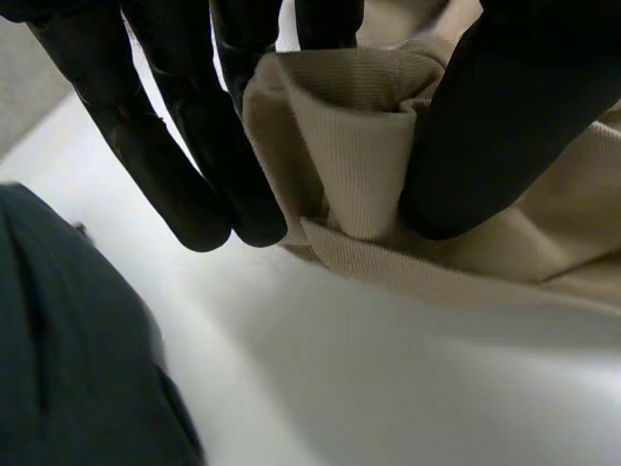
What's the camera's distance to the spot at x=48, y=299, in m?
0.21 metres
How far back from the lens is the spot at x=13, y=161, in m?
0.54 metres
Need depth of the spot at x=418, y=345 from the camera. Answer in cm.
16 centimetres
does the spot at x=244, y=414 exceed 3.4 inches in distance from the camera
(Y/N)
Y
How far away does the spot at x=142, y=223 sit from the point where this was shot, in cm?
28 centimetres
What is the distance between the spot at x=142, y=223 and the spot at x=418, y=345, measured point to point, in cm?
19 centimetres
